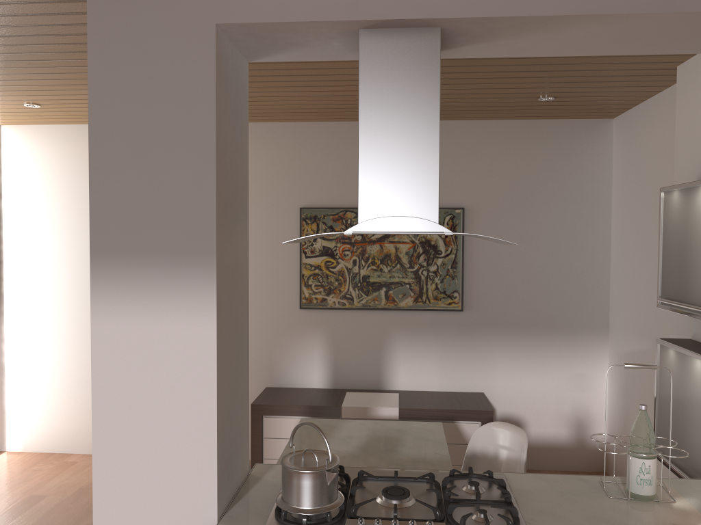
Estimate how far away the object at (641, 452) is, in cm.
206.9
